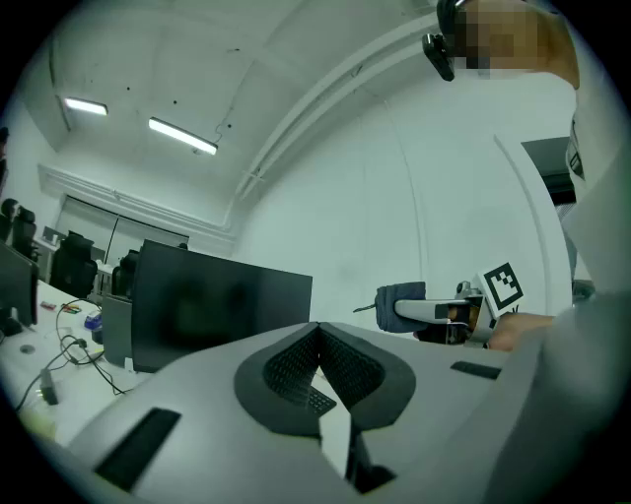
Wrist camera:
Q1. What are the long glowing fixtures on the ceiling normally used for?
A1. They are normally used to light up a room.

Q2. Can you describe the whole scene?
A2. The view looks past a gripper's dark textured fingers into a white room with bright ceiling lights and pipes along the wall. A large black screen stands near the middle, with cables on a white desk and dark office chairs to the left. On the right, a person with a blurred-out face is near a device that carries a black-and-white square marker.

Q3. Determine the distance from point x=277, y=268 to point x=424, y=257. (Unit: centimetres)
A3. 123.9

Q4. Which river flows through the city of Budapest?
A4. The Danube flows through Budapest.

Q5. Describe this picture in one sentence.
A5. A wide fisheye view from a gripper shows a white-walled office with a dark monitor, a cluttered desk and a person at the right holding another device.

